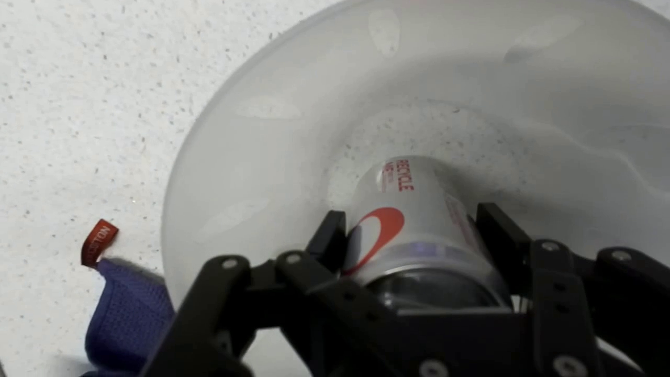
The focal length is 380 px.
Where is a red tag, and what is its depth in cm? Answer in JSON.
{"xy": [100, 242], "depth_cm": 24.1}
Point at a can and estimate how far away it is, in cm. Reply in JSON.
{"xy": [419, 231], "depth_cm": 12.7}
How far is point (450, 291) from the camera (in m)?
0.114
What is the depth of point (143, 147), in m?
0.219
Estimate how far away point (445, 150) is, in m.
0.200
